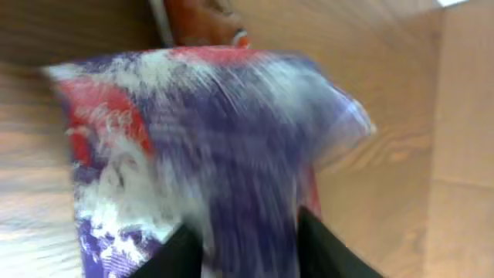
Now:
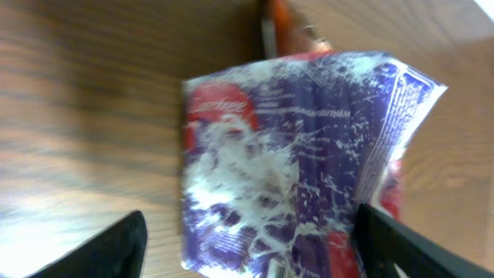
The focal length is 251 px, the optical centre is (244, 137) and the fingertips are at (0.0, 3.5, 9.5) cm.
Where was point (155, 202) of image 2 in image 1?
[39, 228]
